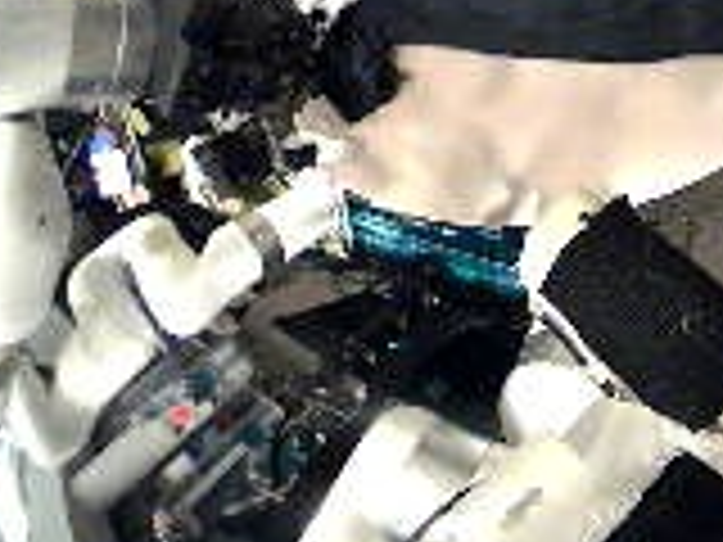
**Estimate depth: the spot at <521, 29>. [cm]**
20.2 centimetres

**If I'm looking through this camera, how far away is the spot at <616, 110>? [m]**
0.187 metres

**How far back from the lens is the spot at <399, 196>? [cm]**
40.4 centimetres

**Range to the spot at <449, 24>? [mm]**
242 millimetres

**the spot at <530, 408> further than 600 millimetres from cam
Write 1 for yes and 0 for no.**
0

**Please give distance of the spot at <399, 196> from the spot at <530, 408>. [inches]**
10.6 inches

